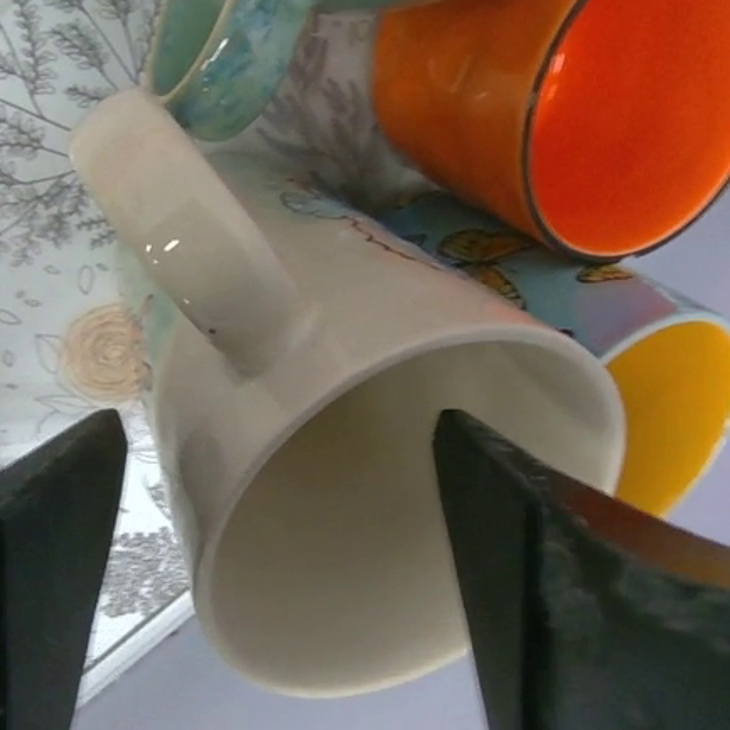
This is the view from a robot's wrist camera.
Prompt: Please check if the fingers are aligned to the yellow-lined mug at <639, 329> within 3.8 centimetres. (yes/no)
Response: No

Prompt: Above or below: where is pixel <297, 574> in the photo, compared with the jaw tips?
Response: Below

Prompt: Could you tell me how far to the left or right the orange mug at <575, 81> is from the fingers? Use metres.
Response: Right by 0.105 metres

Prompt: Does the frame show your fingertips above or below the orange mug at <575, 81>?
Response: Below

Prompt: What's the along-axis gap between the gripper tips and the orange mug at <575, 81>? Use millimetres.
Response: Around 153 millimetres

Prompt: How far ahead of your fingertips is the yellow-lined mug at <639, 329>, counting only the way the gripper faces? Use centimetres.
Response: Around 3.4 centimetres

